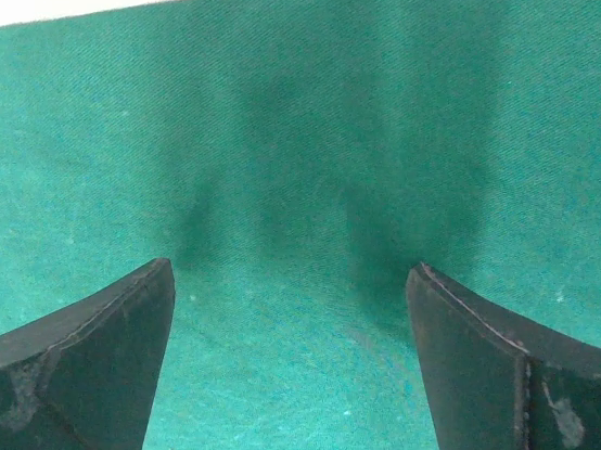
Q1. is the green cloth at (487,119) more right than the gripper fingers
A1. yes

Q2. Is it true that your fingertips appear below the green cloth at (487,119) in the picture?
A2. Yes.

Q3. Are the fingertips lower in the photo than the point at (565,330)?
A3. No.

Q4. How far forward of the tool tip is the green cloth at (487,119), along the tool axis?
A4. 18 millimetres in the pointing direction.

